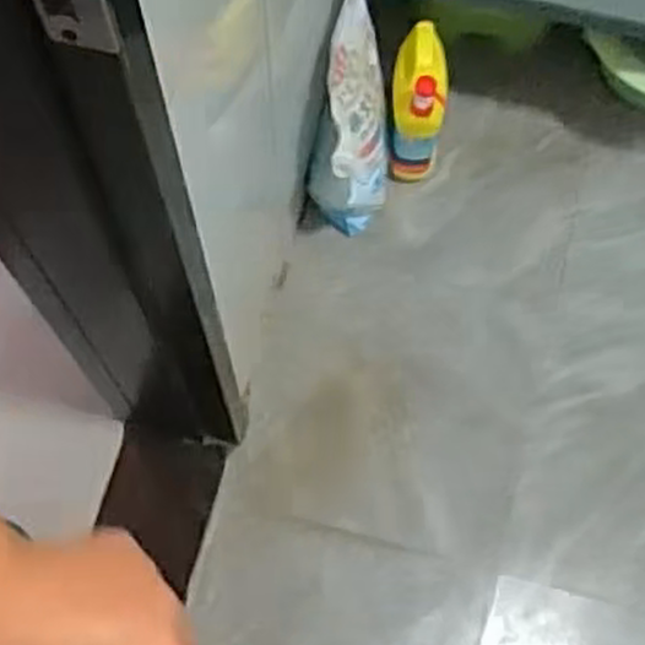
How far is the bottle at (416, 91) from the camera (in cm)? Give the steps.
Opposite edges: (420, 20), (419, 181)
Physical size ≈ 23.2 cm
Size in pixels = √((420 - 419)² + (181 - 20)²) = 161 px
Focal length ≈ 970 px
Depth = focal length × physical size / size in pixels = 970 × 23.2 / 161 = 139.8 cm
